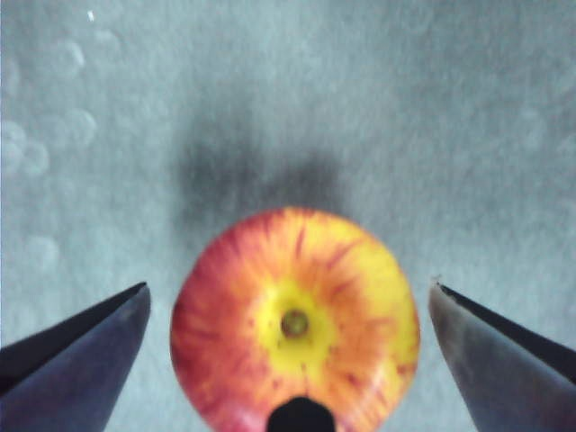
Distance from camera to point (159, 375) minus distance to the apple at (294, 319): what is it? 6 cm
Distance from camera to point (61, 269) minus distance to point (506, 365): what is it? 8 cm
In this photo, does point (312, 160) lie less than 9 cm from the point the shot was taken from? no
Need depth of point (490, 27) from the camera. 17 cm
